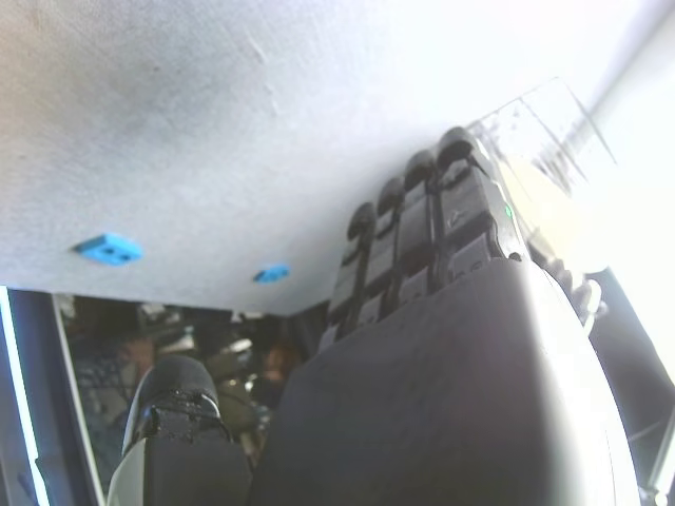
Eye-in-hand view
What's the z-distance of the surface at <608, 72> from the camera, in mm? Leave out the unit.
344
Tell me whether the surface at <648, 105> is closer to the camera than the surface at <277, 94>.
No.
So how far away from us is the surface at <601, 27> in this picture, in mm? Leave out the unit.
273
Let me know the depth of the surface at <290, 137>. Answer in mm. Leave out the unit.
249
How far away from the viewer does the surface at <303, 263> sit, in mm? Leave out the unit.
526
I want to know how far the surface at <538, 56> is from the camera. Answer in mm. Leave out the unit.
276
